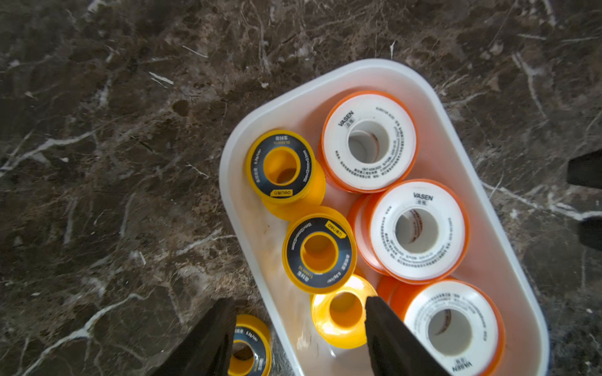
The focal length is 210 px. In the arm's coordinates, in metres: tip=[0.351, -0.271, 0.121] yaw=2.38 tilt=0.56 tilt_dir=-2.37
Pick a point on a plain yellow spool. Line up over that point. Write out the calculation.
Plain yellow spool: at (283, 169)
Where the gripper would land: (296, 267)
Error right in the image: about -0.010 m
Error up in the image: about 0.070 m
Image right, in the arm's axes = (cos(yaw), sin(yaw)) = (cos(2.38), sin(2.38)) = (-0.724, 0.690)
Image up, in the arm's axes = (-sin(yaw), cos(yaw)) = (-0.690, -0.724)
Move = error right * image right + error up * image up = -0.010 * (-0.724, 0.690) + 0.070 * (-0.690, -0.724) = (-0.041, -0.058) m
New position = tip + move = (0.351, -0.271) + (-0.041, -0.058) = (0.310, -0.329) m
Length of the move = sqrt((-0.041)^2 + (-0.058)^2) = 0.071 m
Already lined up (within 0.02 m)? 0.071 >= 0.02, so no
